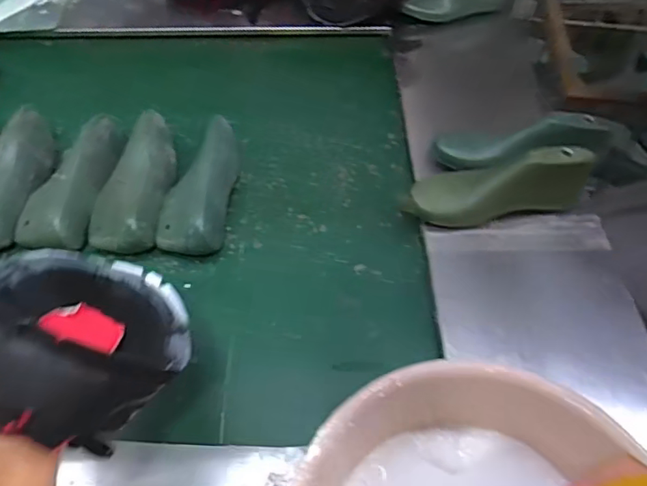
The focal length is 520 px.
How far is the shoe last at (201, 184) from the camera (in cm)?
73.6
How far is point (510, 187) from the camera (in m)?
0.65
